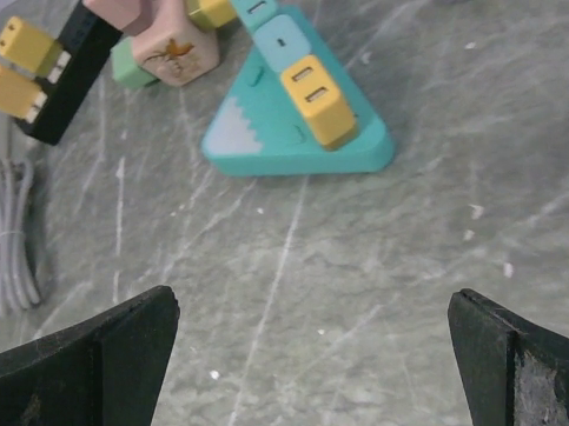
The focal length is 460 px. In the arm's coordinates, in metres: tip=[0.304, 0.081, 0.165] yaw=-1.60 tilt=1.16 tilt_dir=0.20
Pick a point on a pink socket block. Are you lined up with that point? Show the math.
Pink socket block: at (173, 50)
Spot straight below the gripper: (444, 318)
Gap right in the image ≈ -0.202 m
Gap up in the image ≈ 0.222 m
Image right, in the arm's axes = (cos(yaw), sin(yaw)) = (cos(-1.60), sin(-1.60)) = (-0.029, -1.000)
Image up, in the arm's axes = (-sin(yaw), cos(yaw)) = (1.000, -0.029)
Move = gap right × image right + gap up × image up = -0.202 × (-0.029, -1.000) + 0.222 × (1.000, -0.029) = (0.228, 0.196) m
New position = tip + move = (0.304, 0.081) + (0.228, 0.196) = (0.532, 0.277) m
Distance to move = √(0.228² + 0.196²) = 0.301 m
Lined up (within 0.02 m)? 0.301 ≥ 0.02, so no
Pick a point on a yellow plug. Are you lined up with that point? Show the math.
Yellow plug: at (317, 97)
Spot straight below the gripper: (444, 318)
Gap right in the image ≈ -0.046 m
Gap up in the image ≈ 0.122 m
Image right, in the arm's axes = (cos(yaw), sin(yaw)) = (cos(-1.60), sin(-1.60)) = (-0.029, -1.000)
Image up, in the arm's axes = (-sin(yaw), cos(yaw)) = (1.000, -0.029)
Move = gap right × image right + gap up × image up = -0.046 × (-0.029, -1.000) + 0.122 × (1.000, -0.029) = (0.123, 0.042) m
New position = tip + move = (0.304, 0.081) + (0.123, 0.042) = (0.427, 0.123) m
Distance to move = √(0.123² + 0.042²) = 0.130 m
Lined up (within 0.02 m)? 0.130 ≥ 0.02, so no
